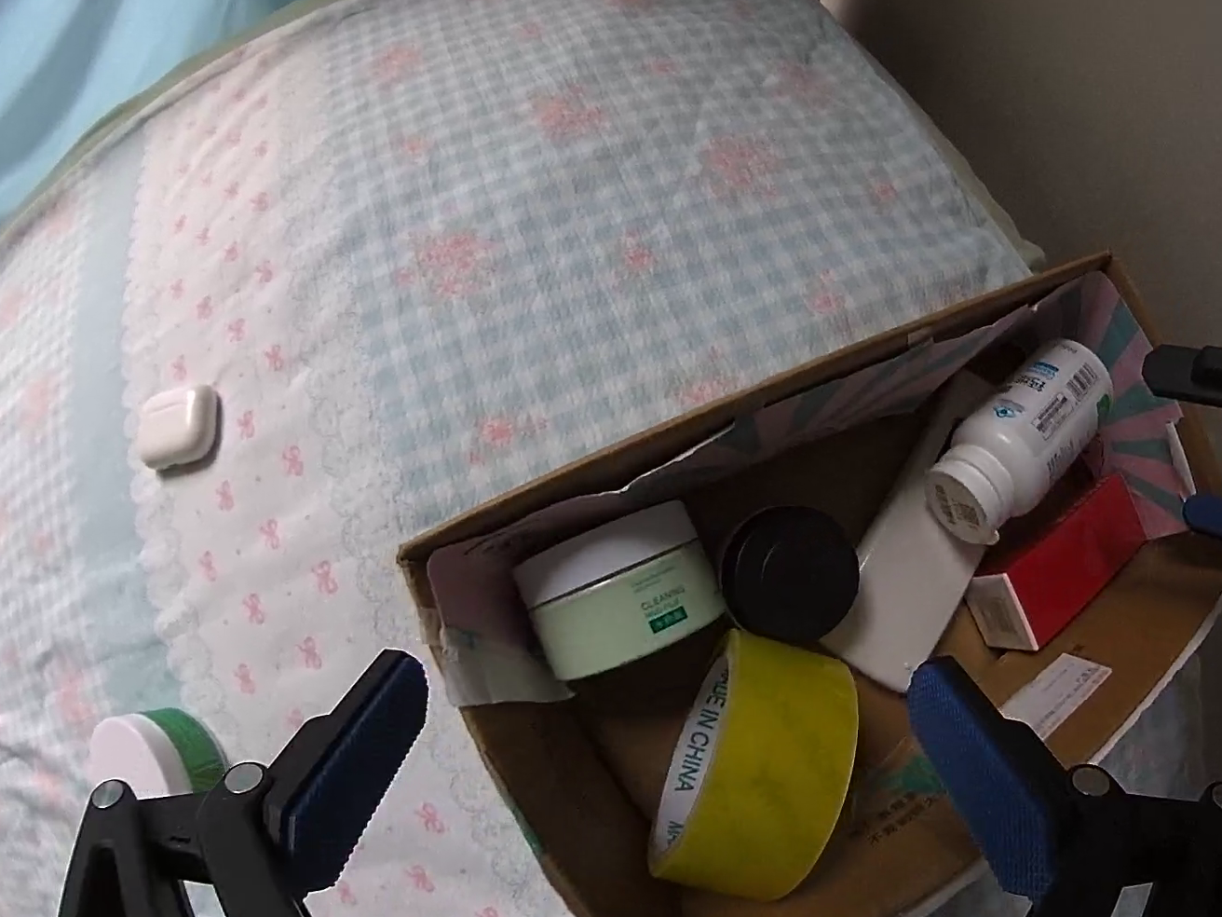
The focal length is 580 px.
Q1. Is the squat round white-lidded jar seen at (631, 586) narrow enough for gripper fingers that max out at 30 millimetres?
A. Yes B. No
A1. B

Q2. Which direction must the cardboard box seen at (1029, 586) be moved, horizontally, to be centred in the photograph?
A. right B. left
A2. B

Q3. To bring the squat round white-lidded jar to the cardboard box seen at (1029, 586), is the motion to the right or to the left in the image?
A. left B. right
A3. B

